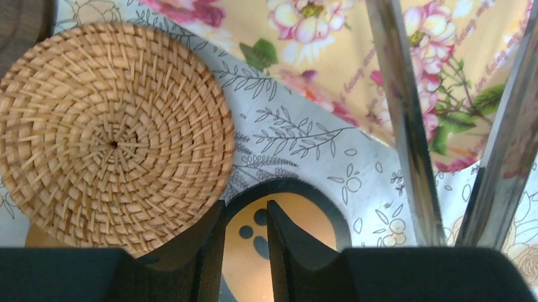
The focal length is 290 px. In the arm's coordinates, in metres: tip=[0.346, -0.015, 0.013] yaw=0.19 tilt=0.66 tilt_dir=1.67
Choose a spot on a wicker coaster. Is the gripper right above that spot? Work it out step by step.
Wicker coaster: at (110, 124)
Where the gripper would land: (246, 199)
Gap right in the image ≈ -0.063 m
Gap up in the image ≈ 0.041 m
Image right, in the arm's axes = (cos(yaw), sin(yaw)) = (cos(0.19), sin(0.19)) = (0.982, 0.189)
Image up, in the arm's axes = (-sin(yaw), cos(yaw)) = (-0.189, 0.982)
Move = gap right × image right + gap up × image up = -0.063 × (0.982, 0.189) + 0.041 × (-0.189, 0.982) = (-0.070, 0.028) m
New position = tip + move = (0.346, -0.015) + (-0.070, 0.028) = (0.276, 0.013) m
Distance to move = √((-0.070)² + 0.028²) = 0.075 m
Lined up (within 0.02 m)? 0.075 ≥ 0.02, so no
